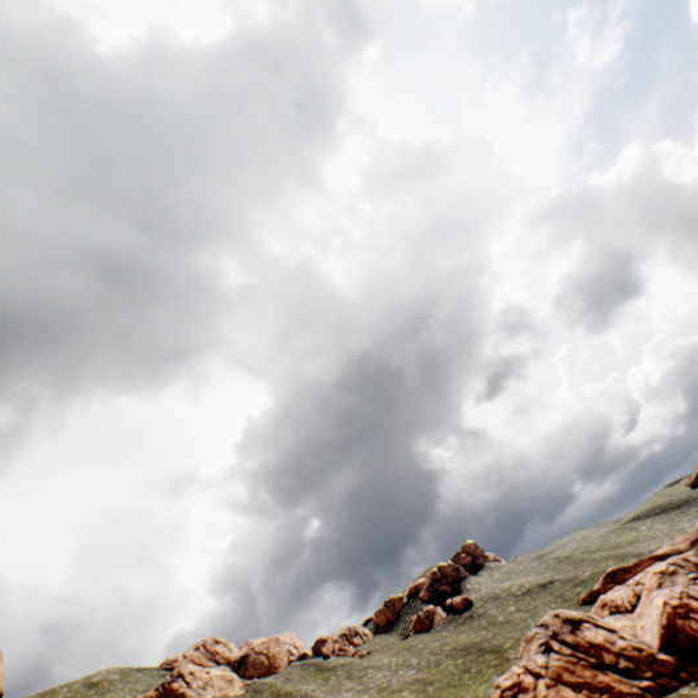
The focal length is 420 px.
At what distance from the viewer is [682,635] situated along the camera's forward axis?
38.4 metres

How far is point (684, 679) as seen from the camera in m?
35.8

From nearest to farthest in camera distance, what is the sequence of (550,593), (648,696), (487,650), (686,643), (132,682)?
(648,696) < (686,643) < (487,650) < (550,593) < (132,682)

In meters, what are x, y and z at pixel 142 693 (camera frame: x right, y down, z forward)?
(-36.31, 61.22, 81.81)

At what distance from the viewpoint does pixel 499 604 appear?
76978mm

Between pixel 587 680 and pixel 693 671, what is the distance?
887cm

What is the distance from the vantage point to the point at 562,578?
75.4 meters

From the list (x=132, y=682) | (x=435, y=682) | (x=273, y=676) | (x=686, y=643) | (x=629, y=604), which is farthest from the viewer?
(x=132, y=682)

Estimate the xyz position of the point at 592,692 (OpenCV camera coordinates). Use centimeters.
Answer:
(2135, 2949, 3690)

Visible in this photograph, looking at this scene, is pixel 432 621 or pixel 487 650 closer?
pixel 487 650

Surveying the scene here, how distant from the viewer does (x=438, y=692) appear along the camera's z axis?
2139 inches

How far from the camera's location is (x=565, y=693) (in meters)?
37.1

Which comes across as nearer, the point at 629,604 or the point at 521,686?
the point at 521,686

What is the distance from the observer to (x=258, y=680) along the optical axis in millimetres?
77554

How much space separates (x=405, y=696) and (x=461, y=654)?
12567 millimetres

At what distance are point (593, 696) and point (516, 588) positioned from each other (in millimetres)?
47623

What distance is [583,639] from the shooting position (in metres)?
41.0

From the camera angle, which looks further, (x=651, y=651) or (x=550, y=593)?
(x=550, y=593)

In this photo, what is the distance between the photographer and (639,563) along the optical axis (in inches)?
2453

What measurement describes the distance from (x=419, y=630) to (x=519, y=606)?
20.6 meters

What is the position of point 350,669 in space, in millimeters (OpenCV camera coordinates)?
(838, 51576, 71467)

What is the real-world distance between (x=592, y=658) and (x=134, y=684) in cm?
8428

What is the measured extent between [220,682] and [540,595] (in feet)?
186
